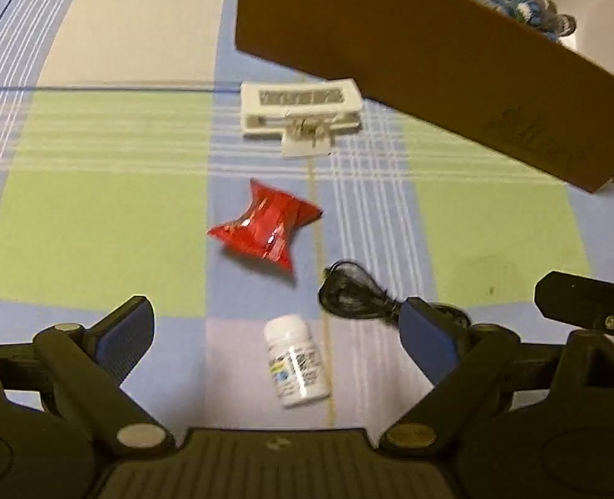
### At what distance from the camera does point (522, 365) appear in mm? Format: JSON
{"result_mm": 88}

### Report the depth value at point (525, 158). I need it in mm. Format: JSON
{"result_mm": 350}

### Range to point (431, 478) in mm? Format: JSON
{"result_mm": 54}

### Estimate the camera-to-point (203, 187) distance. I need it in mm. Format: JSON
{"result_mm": 297}

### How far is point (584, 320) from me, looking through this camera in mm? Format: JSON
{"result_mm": 151}

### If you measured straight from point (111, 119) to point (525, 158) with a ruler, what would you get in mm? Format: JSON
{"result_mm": 328}

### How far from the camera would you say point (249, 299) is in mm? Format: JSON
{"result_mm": 273}

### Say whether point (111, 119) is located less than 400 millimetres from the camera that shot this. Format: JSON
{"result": true}

